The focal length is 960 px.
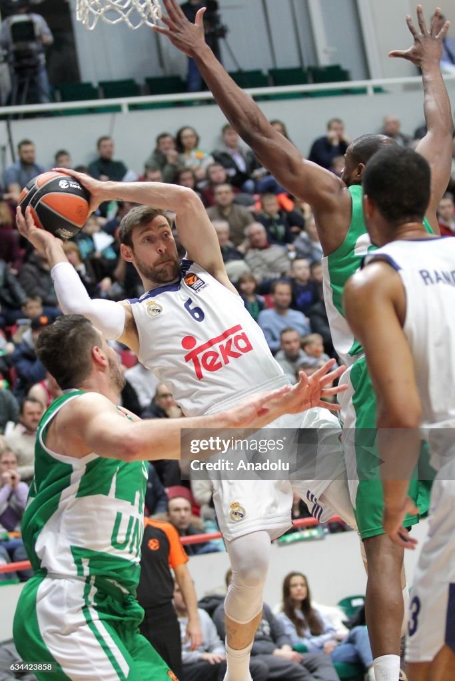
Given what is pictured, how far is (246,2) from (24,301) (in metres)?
9.39

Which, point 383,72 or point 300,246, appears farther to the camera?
point 383,72

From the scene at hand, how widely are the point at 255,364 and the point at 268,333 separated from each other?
20.6ft

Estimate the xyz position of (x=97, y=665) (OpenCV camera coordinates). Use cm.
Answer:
(-51, 127, 373)

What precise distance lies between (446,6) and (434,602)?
14217 millimetres

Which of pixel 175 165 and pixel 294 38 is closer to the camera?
pixel 175 165

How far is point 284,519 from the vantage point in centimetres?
471

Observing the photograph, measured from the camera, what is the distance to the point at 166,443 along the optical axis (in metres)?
3.66

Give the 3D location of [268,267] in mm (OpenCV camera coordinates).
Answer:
(530, -959, 12461)

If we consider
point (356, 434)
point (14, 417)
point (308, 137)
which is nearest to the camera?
point (356, 434)

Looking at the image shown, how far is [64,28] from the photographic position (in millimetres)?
16500

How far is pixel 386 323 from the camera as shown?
9.95 feet

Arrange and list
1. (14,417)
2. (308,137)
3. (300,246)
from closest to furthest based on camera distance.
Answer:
(14,417) → (300,246) → (308,137)

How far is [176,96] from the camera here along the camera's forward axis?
15.2m

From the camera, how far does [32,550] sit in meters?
3.98

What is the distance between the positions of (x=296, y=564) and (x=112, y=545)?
16.8 feet

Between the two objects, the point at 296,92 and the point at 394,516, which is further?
the point at 296,92

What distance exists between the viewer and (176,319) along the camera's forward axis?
196 inches

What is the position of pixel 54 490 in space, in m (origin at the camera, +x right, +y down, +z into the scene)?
(-0.71, 0.62, 3.94)

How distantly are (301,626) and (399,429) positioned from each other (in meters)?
5.81

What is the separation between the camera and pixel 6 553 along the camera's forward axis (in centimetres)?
788

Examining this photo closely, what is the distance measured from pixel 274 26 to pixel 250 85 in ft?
5.78

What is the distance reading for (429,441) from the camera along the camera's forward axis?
325 centimetres
